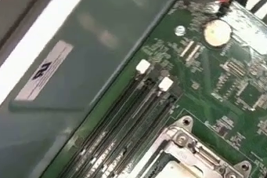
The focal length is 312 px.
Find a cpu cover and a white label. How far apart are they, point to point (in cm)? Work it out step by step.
Cpu cover: pixel (225, 176), depth ≈ 22.9 cm
White label: pixel (51, 69), depth ≈ 13.3 cm
Difference across the image ≈ 11.6 cm
Depth difference = 22.9 - 13.3 = 9.6 cm
Total distance = √(difference across the image² + depth difference²) = √(11.6² + 9.6²) = 15.1 cm
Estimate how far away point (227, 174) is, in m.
0.228
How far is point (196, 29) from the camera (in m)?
0.237
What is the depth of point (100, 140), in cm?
23.6
